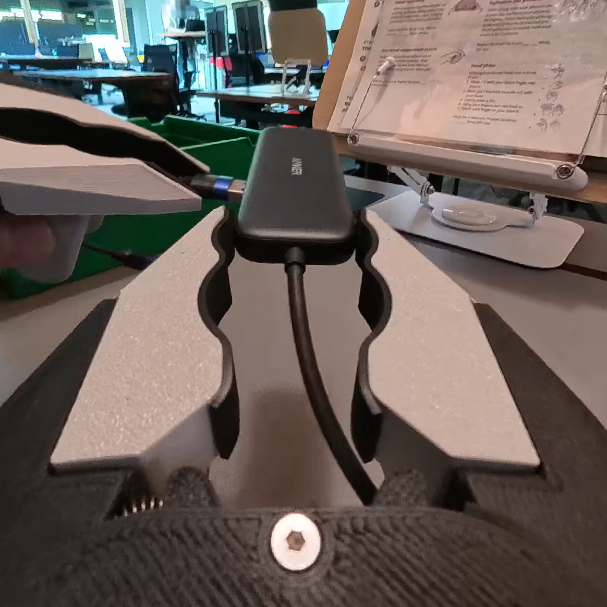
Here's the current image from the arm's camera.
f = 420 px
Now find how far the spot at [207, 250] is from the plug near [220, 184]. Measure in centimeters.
6.1

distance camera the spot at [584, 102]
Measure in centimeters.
32.2

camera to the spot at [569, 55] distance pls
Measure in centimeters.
32.8

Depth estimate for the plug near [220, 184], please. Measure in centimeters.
15.8

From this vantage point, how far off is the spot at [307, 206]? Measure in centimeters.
14.2

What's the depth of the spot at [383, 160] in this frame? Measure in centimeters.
41.9

